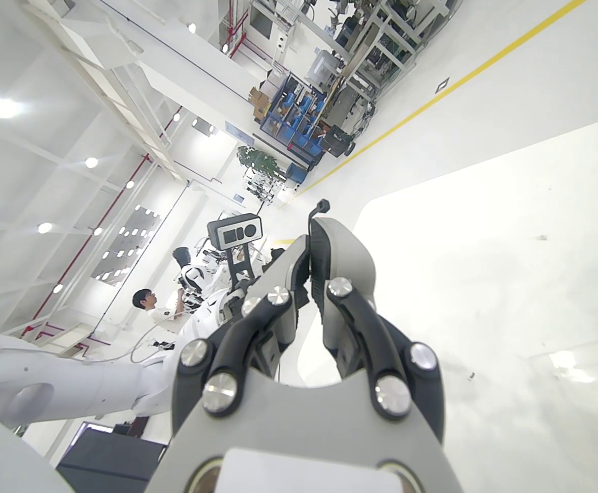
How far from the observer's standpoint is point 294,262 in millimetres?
106

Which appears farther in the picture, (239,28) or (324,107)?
(239,28)

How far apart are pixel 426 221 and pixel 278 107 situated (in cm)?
489.0

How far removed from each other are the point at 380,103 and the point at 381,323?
13.272 ft

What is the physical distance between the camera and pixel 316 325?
2.304 ft

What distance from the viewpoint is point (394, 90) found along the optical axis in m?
2.987

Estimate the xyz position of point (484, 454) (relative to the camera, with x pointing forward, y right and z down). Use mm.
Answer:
(258, 208, 231)

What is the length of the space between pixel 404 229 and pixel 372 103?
3.716 m

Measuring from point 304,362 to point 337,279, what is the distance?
2.123ft

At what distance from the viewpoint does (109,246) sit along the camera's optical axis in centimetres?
640.0

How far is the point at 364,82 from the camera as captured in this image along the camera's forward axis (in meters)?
3.542

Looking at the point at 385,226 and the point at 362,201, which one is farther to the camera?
the point at 362,201

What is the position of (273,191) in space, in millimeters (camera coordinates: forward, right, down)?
(6186, -686, -1520)

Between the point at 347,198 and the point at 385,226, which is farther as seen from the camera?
the point at 347,198

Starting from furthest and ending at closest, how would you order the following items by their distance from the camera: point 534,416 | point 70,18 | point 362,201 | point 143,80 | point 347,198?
point 143,80 → point 70,18 → point 347,198 → point 362,201 → point 534,416

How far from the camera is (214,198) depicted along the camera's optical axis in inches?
268.13

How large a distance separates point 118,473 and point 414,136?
19.428 feet

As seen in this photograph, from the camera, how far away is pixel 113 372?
0.467 meters

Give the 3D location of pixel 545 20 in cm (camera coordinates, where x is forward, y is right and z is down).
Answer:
(124.2, 153.7, -141.0)

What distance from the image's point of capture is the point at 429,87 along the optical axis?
216.0 cm

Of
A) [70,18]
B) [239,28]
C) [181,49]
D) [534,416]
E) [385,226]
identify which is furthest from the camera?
[239,28]

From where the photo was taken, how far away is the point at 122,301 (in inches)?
257.08

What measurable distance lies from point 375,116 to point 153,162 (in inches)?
254.93
